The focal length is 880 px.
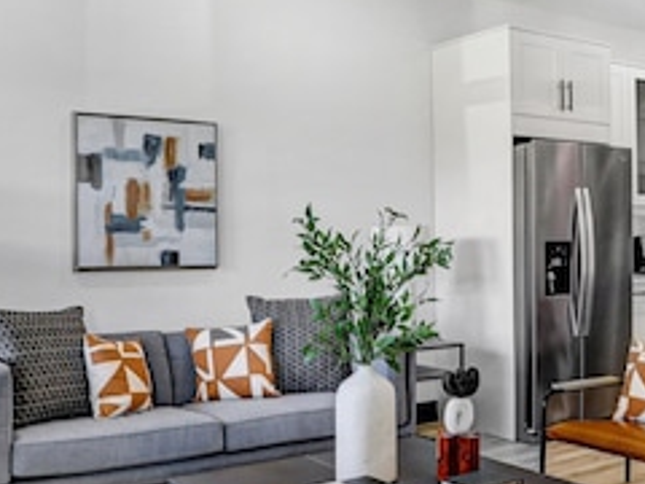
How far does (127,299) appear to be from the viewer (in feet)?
15.3

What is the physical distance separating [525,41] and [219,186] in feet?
6.92

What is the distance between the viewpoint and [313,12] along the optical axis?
210 inches

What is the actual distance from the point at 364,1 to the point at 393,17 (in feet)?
0.80

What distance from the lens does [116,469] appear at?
363cm

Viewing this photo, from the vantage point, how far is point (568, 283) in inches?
215

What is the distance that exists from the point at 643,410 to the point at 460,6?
10.8ft

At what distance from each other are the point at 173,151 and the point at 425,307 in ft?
6.58

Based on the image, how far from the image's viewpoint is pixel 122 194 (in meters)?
4.61

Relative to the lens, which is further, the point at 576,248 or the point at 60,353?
the point at 576,248

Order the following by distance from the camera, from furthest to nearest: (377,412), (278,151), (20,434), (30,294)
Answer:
(278,151) > (30,294) > (20,434) > (377,412)

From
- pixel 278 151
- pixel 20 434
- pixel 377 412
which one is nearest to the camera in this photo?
pixel 377 412

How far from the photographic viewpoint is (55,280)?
444 cm

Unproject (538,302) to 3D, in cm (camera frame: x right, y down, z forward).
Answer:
(130, 36, 532)

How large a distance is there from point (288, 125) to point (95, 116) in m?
1.20

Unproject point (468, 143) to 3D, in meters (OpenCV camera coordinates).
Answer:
(0.93, -0.63, 5.63)

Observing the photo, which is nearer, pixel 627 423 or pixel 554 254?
pixel 627 423

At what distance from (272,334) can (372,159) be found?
60.4 inches

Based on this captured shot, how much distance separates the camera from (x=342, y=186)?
5.44 metres

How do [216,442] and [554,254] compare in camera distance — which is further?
[554,254]

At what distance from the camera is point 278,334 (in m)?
4.57

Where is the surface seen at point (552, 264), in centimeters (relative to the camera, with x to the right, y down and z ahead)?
(139, 14, 539)

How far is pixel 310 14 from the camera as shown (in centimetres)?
533
